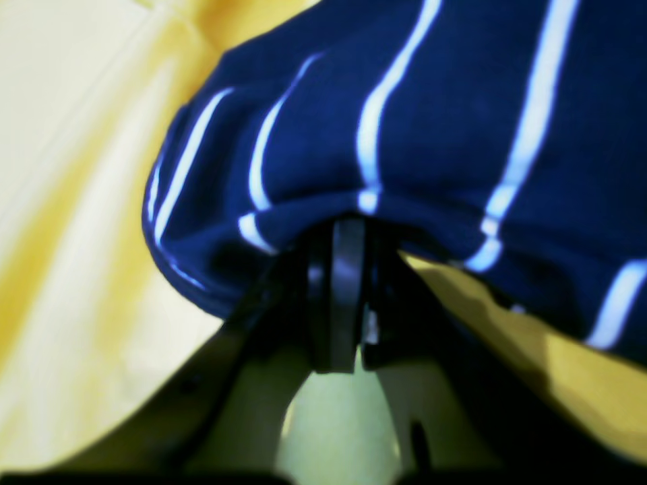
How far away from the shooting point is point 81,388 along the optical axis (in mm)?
145

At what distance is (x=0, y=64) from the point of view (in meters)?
0.163

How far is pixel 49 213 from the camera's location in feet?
0.493

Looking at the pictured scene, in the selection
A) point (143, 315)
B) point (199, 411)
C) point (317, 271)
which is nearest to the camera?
point (199, 411)

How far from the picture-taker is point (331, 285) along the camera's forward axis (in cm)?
9.4

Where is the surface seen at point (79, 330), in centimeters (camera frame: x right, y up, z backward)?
(-9.5, -3.4, -14.6)

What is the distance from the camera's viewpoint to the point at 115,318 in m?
0.140

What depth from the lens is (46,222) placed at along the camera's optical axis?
0.151 metres

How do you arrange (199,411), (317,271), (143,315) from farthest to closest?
(143,315), (317,271), (199,411)

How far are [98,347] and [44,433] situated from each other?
0.049m

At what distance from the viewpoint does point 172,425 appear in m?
0.053

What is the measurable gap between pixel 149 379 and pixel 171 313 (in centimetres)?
2.6

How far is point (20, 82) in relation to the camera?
158 mm

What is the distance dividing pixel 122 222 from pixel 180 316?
0.043 metres

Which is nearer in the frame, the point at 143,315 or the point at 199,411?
the point at 199,411

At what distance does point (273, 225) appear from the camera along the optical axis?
0.101 metres

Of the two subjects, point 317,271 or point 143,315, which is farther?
point 143,315

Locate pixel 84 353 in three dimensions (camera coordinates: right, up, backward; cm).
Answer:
(-9.2, -4.3, -14.5)

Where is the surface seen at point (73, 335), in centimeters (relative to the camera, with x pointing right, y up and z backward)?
(-9.7, -3.7, -14.7)

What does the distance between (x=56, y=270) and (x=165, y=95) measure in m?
0.082

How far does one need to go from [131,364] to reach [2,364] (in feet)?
0.244

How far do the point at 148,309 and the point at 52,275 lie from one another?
4.9cm

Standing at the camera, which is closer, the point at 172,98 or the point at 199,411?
the point at 199,411
